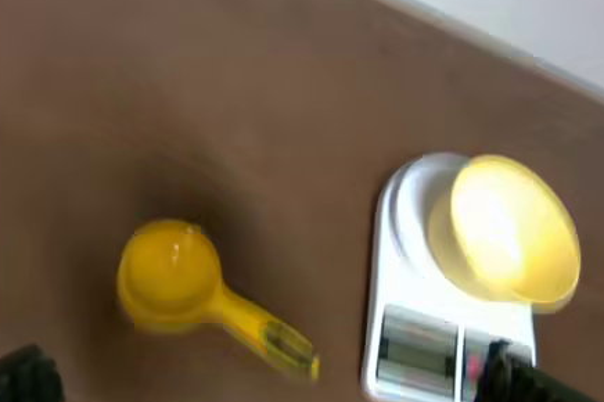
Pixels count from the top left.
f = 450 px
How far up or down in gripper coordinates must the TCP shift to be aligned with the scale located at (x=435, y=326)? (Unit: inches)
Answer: down: 6.1 in
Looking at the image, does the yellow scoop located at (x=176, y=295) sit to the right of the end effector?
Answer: nope
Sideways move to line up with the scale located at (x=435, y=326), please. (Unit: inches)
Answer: right: 5.0 in
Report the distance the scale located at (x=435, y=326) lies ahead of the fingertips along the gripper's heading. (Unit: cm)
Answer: 20.3 cm
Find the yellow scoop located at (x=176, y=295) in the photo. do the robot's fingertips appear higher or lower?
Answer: lower
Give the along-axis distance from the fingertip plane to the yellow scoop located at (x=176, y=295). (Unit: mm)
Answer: 166 mm
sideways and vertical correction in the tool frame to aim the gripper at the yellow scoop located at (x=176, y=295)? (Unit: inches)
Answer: left: 2.4 in, down: 3.9 in
